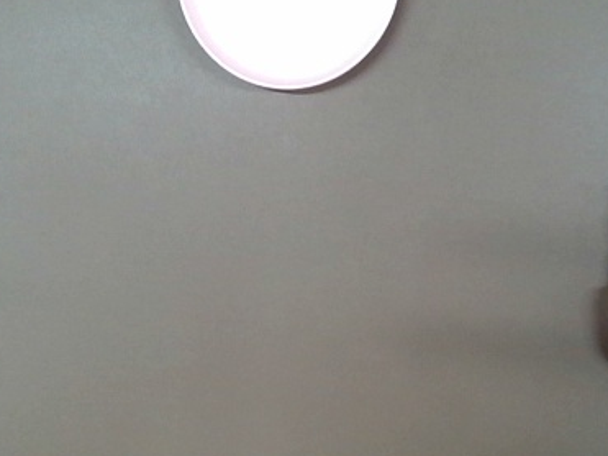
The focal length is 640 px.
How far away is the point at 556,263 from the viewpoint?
61.0 centimetres

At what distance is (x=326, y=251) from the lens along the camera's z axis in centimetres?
62.8

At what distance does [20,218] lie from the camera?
651 millimetres

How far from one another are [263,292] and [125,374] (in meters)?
0.17

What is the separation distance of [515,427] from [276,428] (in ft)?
0.82

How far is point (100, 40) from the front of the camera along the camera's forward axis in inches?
24.38

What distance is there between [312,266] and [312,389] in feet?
0.43

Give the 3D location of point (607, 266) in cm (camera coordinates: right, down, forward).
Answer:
(29.5, 3.8, 60.6)

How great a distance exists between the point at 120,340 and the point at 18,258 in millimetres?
133

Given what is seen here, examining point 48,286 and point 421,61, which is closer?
point 421,61

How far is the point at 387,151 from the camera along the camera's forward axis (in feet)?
2.00

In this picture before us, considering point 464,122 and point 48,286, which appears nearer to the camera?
point 464,122

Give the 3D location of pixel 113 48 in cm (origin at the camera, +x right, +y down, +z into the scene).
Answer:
(-18.0, -16.9, 61.9)

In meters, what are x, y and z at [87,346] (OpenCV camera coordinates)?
(-0.227, 0.125, 0.665)

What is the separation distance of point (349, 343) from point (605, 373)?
0.26 meters

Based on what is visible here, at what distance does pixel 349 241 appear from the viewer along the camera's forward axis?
624 mm

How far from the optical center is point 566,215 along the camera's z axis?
0.60 metres

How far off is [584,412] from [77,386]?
53.0cm

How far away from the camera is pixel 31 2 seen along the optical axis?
2.036ft

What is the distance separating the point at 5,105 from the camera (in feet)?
2.09

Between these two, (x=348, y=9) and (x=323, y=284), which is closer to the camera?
(x=348, y=9)
